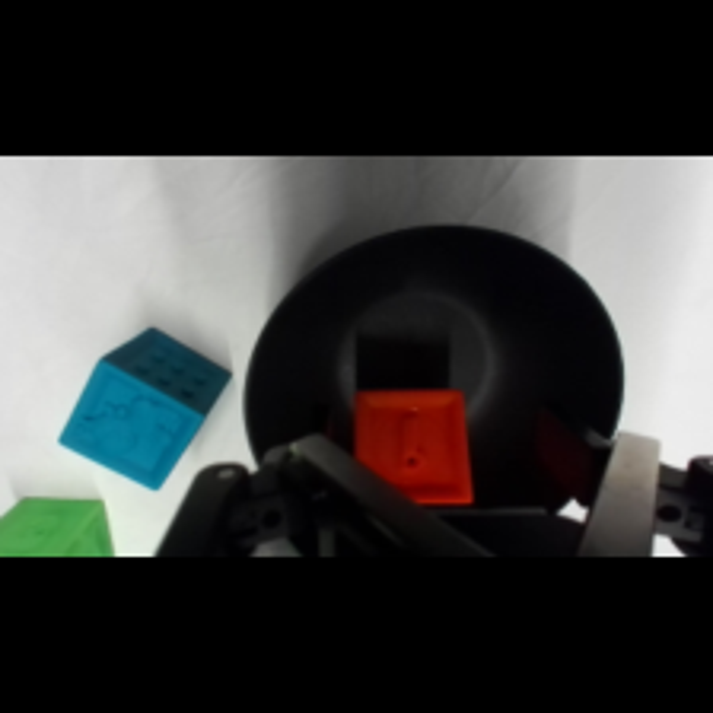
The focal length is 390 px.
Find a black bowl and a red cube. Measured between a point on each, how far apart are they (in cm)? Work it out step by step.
Black bowl: at (542, 303), depth ≈ 18.8 cm
Red cube: at (412, 447), depth ≈ 18.7 cm
Gap across the image ≈ 9.5 cm
Depth gap = 18.8 - 18.7 = 0.1 cm
Distance = √(gap across the image² + depth gap²) = √(9.5² + 0.1²) = 9.5 cm
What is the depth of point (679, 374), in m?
0.237
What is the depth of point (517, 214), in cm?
20.8
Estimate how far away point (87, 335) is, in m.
0.228
